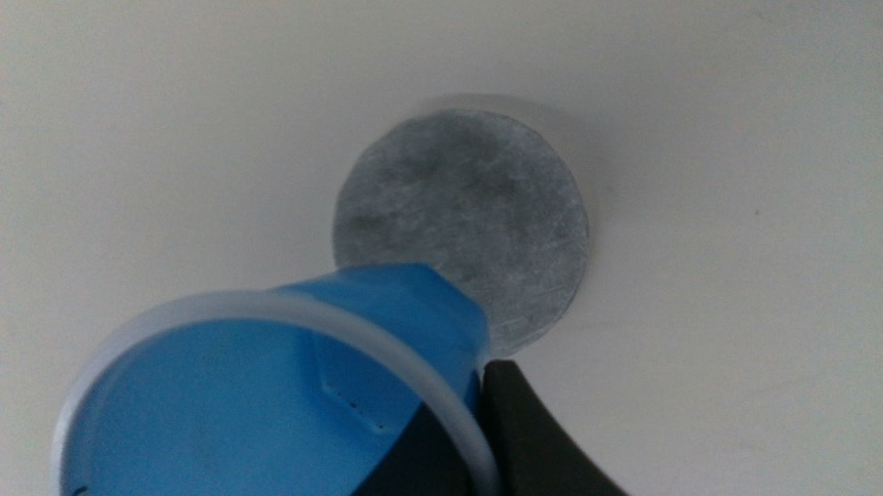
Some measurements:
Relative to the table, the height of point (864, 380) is 0 centimeters.
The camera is 22 centimeters above the table.
